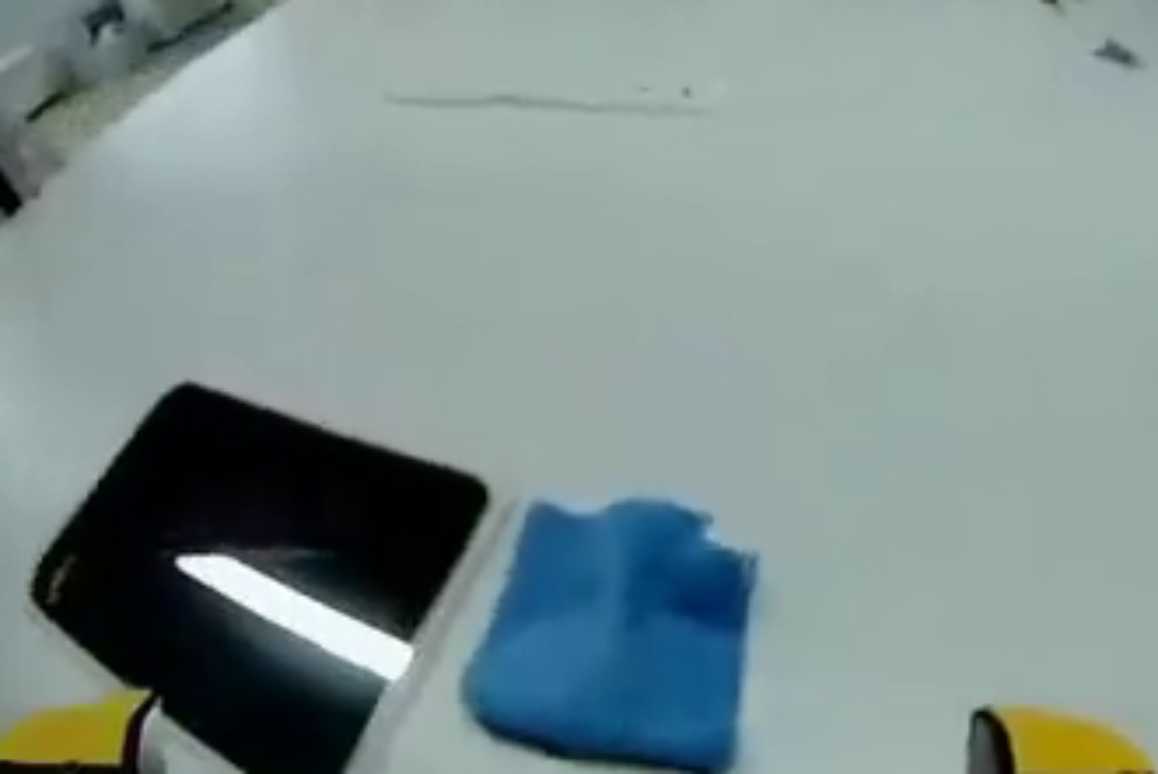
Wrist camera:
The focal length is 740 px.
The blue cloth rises 2.5 centimetres from the table.
